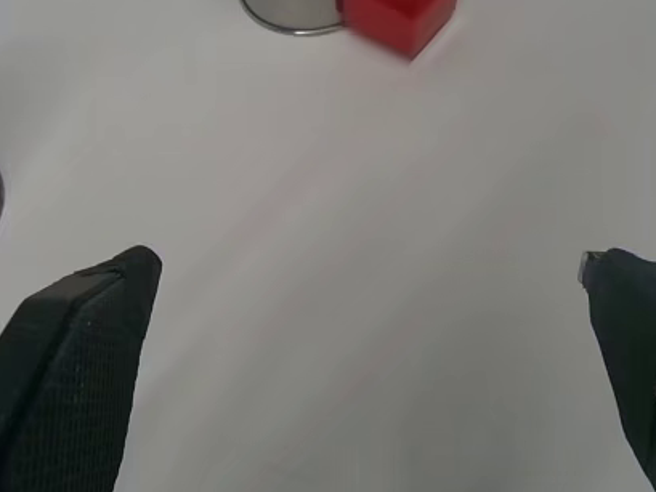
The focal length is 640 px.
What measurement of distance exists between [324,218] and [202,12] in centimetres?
11.2

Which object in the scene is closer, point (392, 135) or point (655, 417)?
point (655, 417)

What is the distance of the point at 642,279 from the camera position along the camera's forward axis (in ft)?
0.276

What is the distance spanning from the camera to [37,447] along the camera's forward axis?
6.2 cm

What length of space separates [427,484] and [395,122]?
0.123 meters

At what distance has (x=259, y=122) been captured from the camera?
0.760 feet

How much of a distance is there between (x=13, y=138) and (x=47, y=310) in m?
0.187

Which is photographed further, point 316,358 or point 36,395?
point 316,358

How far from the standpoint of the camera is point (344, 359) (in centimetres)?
19.0

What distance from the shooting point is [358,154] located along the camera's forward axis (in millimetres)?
223

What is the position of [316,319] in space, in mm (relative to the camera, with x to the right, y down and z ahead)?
(-3, 23, 196)

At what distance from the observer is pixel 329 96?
235 millimetres

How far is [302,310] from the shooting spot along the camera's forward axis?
0.649 ft

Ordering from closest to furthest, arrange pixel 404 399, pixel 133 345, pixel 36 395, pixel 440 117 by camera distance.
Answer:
pixel 36 395
pixel 133 345
pixel 404 399
pixel 440 117

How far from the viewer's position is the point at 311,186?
0.716 ft

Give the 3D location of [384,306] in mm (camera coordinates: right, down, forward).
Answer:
(17, 19, 196)

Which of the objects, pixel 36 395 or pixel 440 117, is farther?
pixel 440 117

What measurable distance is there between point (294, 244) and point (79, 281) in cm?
12.7

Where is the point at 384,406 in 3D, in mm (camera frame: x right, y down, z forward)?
(16, 45, 182)

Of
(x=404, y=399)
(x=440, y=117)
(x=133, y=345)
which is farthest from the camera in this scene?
(x=440, y=117)

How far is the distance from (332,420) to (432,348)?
3.5cm

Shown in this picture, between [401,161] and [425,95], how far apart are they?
3.1 centimetres

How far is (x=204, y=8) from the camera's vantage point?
25.9 cm
